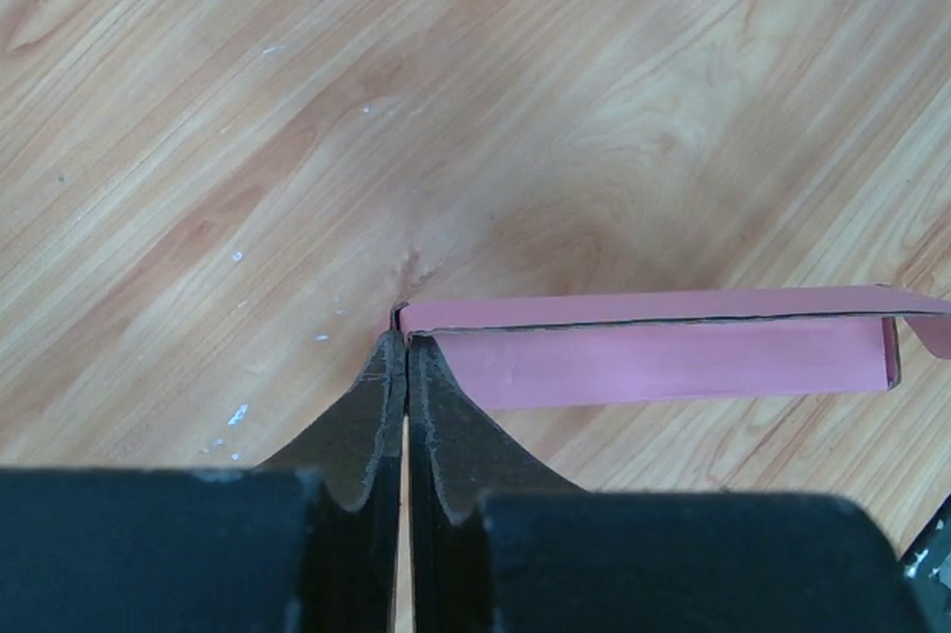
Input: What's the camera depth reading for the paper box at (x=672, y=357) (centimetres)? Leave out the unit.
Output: 15.3
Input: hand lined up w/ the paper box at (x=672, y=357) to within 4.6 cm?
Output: no
